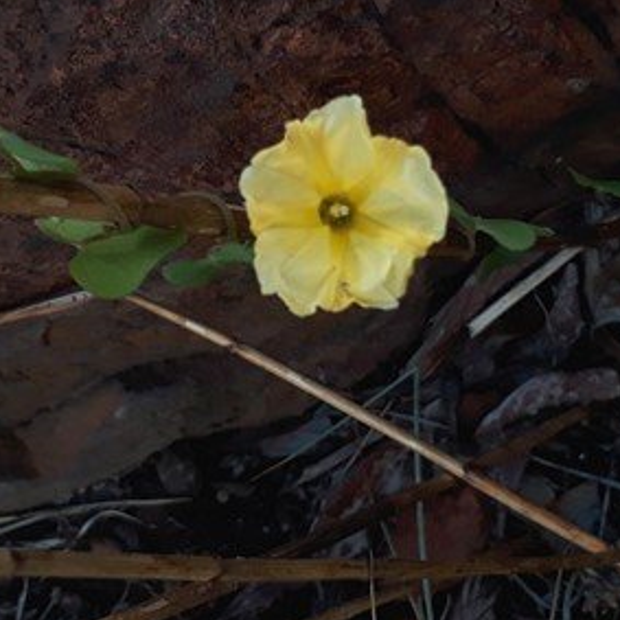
The physical width of the yellow flower at (x=340, y=211) comes out to 35 mm.
From where the picture was taken, the flower petal at (x=342, y=143) is about 307 mm away.
A string stretched from the yellow flower at (x=340, y=211) to the flower petal at (x=342, y=143) would measure 12 mm.
